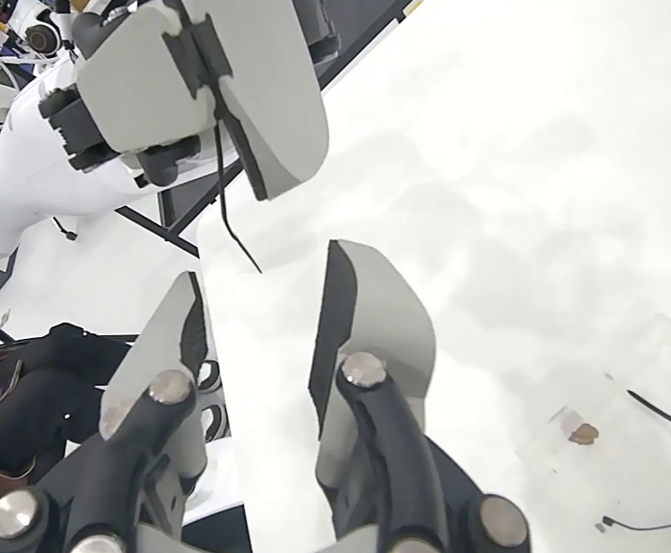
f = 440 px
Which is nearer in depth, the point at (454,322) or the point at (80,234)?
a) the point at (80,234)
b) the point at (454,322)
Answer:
b
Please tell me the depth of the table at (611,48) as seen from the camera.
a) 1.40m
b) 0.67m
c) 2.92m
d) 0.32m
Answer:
d
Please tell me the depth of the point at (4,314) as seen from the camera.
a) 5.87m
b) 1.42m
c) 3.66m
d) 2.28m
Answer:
d
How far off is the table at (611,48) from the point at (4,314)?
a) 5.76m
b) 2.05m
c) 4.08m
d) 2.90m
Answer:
d
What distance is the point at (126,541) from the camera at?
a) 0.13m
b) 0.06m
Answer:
b
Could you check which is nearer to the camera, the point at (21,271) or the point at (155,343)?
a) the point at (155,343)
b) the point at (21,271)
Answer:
a
